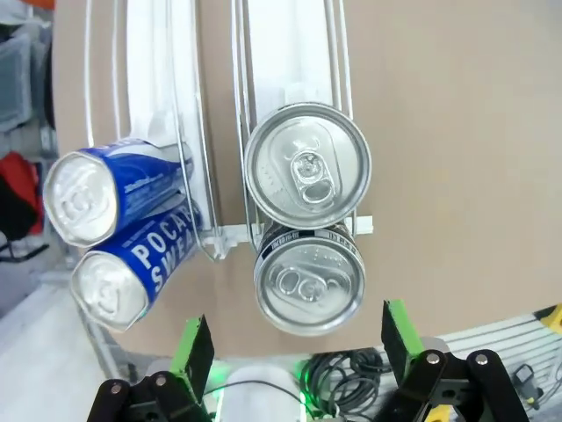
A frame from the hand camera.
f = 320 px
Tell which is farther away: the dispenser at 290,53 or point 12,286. Farther: point 12,286
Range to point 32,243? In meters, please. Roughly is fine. It's 1.19 meters away.
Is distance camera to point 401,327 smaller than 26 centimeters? Yes
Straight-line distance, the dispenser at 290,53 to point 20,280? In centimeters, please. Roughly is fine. ~194 centimeters
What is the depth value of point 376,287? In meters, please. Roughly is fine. Its depth is about 0.31 meters.
